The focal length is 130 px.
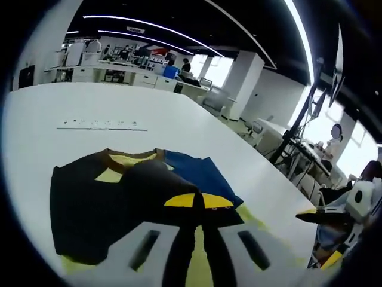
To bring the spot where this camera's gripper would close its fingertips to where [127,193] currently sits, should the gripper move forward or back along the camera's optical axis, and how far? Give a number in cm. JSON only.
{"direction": "forward", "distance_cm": 2.8}

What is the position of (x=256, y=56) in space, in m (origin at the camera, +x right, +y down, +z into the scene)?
(1.953, -2.744, 3.126)

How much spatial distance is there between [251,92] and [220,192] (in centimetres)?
460.6

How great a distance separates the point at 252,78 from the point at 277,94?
1.09m

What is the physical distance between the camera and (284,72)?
324.2 cm

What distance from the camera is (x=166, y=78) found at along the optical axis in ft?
6.74

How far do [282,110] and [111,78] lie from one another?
6.05 metres

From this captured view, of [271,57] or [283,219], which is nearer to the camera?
[283,219]

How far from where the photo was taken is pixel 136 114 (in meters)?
0.40

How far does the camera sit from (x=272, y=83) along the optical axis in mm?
3691

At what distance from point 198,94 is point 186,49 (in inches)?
173.91

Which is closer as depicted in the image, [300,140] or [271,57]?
[300,140]

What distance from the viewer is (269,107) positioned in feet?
12.73

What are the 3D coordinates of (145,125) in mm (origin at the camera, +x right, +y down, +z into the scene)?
(-155, -48, 360)

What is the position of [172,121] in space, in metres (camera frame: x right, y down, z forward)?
(-0.089, -0.070, 0.449)

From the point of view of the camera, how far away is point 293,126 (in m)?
0.59

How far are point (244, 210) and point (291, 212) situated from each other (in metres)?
0.19

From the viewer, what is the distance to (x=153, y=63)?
449.7 cm

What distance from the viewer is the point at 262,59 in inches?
130.40

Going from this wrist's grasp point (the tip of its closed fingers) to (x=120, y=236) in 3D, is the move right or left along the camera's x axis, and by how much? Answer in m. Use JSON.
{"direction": "left", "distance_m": 0.094}

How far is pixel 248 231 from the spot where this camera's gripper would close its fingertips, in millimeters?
76

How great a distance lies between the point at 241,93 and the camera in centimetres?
378.3

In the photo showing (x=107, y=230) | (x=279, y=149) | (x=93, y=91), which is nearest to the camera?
(x=107, y=230)

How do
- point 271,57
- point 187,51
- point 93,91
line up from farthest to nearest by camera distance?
point 187,51
point 271,57
point 93,91

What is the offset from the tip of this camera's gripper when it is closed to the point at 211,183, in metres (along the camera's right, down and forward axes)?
(0.032, 0.036, 0.120)

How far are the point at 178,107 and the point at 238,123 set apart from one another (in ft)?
13.06

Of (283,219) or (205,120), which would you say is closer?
(283,219)
